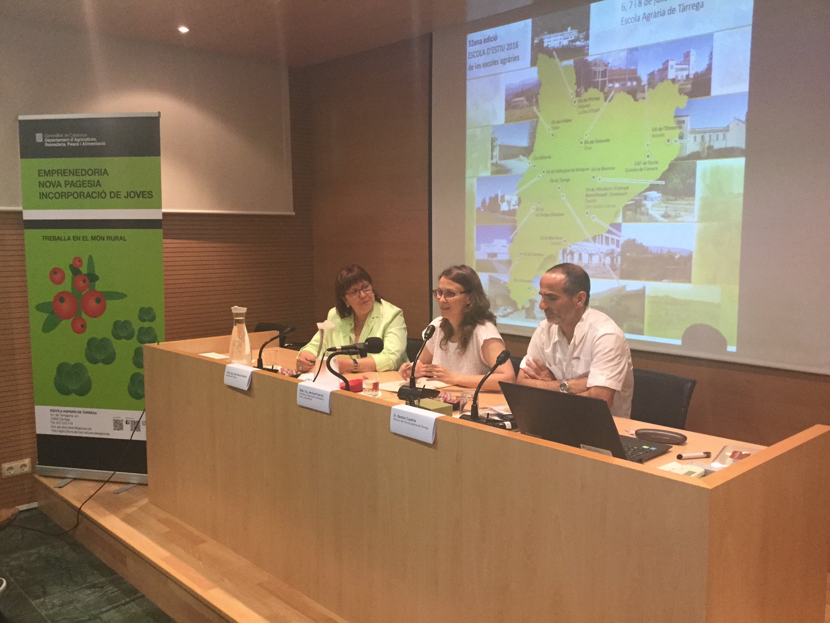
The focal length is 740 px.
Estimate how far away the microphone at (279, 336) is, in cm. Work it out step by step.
Edges: (293, 326), (257, 368)
Real size across the line of sight ≈ 26.9 cm
Apparent size = √((293 − 257)² + (368 − 326)²) = 55 px
Depth = focal length × real size ÷ apparent size = 740 × 26.9 ÷ 55 = 361.9 cm
